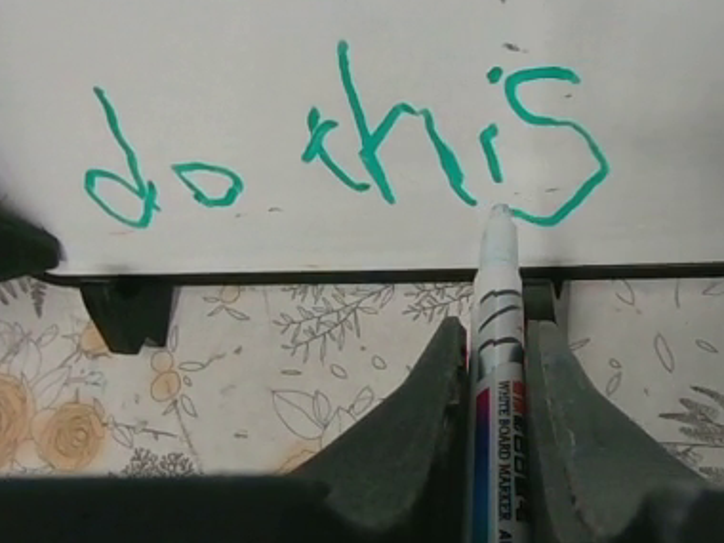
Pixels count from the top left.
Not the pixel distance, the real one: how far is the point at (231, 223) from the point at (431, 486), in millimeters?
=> Approx. 216 mm.
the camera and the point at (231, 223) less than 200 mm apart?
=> No.
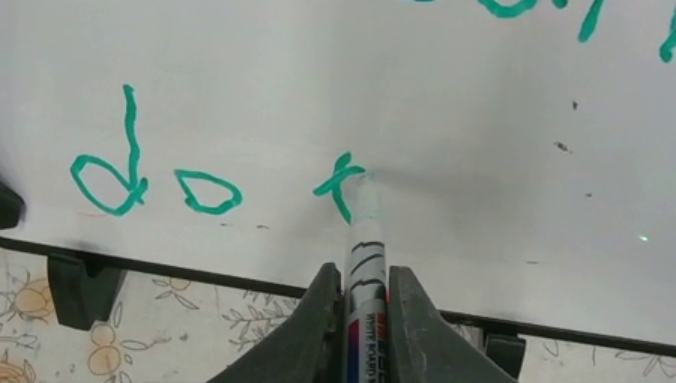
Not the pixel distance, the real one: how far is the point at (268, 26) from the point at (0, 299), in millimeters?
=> Approx. 172 mm.
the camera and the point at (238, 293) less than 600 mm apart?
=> Yes.
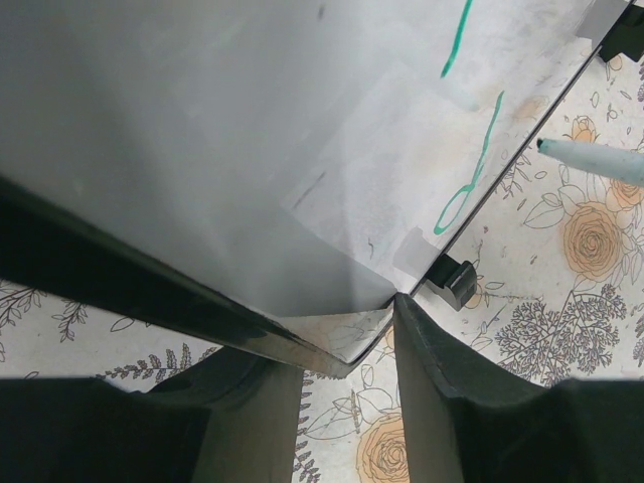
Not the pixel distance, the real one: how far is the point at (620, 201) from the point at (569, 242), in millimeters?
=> Approx. 41 mm.
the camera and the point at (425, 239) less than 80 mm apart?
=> No.
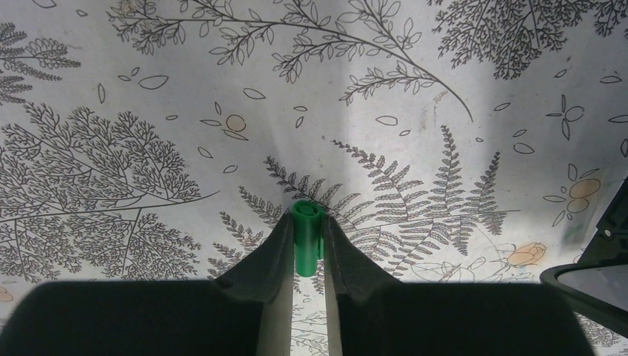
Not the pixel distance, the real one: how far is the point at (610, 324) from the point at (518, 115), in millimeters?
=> Approx. 74 mm.
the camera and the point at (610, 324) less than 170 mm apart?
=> Yes.
